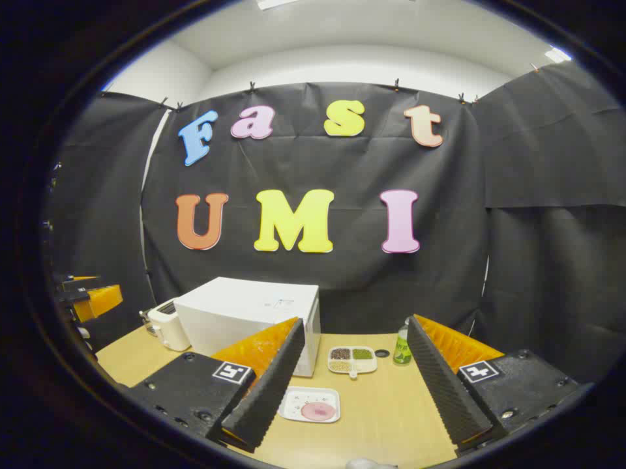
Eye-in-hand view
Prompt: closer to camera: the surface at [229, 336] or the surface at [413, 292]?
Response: The surface at [229, 336].

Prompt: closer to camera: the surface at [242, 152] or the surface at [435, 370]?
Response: The surface at [435, 370].

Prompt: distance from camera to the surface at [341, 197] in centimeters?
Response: 86.9 cm.

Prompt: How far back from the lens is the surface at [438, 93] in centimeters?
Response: 71.5 cm.

